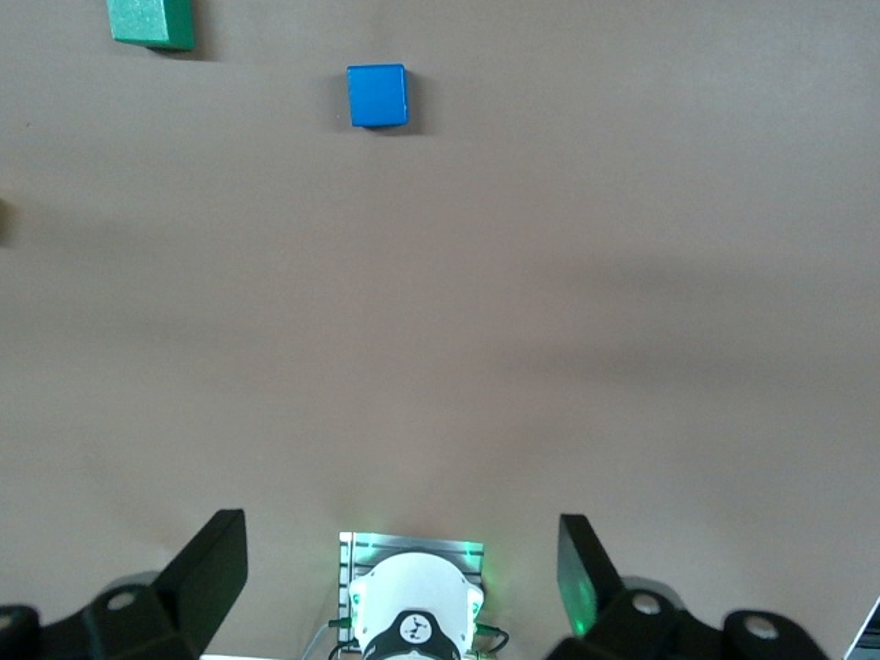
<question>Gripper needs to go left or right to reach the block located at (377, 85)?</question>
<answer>Left</answer>
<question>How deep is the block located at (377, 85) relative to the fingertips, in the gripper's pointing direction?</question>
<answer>33.6 cm</answer>
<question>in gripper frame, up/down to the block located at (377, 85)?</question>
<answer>Up by 24.1 cm</answer>
